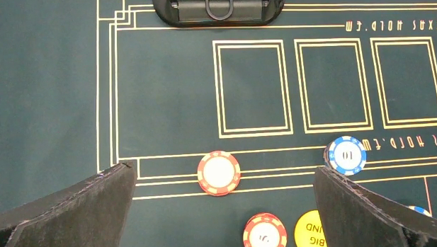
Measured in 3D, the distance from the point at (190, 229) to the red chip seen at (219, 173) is 68 mm.
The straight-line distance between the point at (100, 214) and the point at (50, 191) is 221 mm.
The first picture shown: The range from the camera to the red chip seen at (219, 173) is 277 mm.
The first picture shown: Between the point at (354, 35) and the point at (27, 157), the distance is 371 mm.
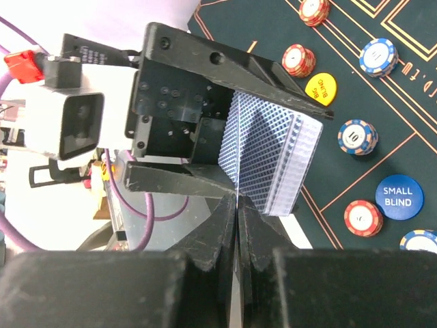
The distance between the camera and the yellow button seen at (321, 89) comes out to 392 mm.
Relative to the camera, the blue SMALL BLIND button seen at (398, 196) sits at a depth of 302 mm.
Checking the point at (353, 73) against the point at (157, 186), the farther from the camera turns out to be the point at (353, 73).
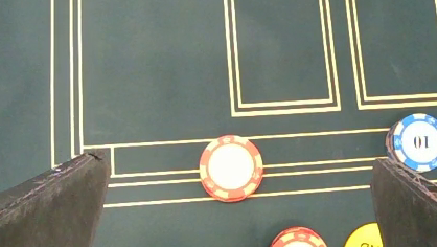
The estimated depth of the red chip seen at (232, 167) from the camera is 276 mm.
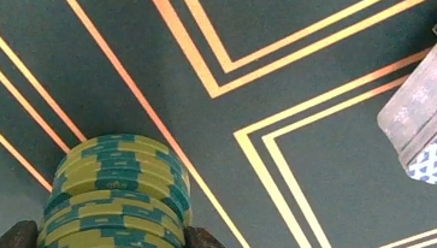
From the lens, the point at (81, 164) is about 133 mm away.
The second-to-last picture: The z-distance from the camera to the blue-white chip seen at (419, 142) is 302 mm.
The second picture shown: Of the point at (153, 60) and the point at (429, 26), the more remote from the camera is the point at (429, 26).
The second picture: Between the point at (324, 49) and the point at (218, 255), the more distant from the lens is the point at (324, 49).
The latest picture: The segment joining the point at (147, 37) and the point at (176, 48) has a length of 8 mm.
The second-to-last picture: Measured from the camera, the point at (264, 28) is 328 mm away.
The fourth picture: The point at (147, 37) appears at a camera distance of 124 mm.
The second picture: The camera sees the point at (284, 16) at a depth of 464 mm.
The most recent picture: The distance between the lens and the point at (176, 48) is 127 mm.
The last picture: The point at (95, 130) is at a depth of 139 mm.
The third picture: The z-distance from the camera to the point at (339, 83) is 324 mm.
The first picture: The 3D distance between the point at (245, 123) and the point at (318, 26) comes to 143 mm.
